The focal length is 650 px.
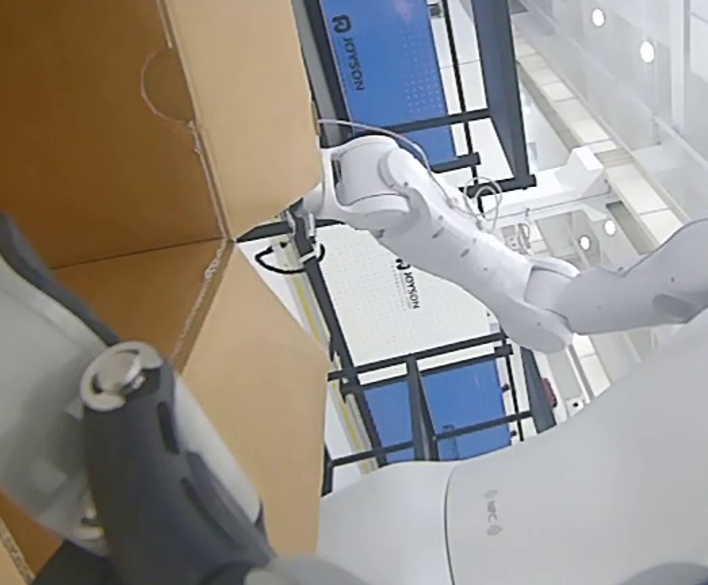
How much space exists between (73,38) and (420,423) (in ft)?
5.060

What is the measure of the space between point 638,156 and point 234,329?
7.691 m

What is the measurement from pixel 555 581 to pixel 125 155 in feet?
1.419

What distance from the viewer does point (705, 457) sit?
0.448 metres

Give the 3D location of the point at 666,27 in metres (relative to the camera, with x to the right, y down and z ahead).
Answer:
(3.473, -2.953, 6.484)

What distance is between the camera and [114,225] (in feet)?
1.647

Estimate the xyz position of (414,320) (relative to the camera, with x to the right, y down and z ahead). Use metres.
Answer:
(0.350, 0.161, 3.824)

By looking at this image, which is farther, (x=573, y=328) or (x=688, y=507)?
(x=573, y=328)

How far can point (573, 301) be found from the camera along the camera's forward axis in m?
0.800

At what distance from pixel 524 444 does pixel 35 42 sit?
494 millimetres

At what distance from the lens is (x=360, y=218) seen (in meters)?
0.770

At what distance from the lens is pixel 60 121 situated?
469mm

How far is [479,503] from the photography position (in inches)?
21.57

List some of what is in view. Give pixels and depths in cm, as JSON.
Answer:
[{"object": "box wall", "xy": [30, 73], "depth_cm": 45.5}]

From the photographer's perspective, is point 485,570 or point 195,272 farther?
point 485,570

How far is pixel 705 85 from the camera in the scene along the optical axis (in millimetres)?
6274

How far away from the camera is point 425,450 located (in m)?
1.787
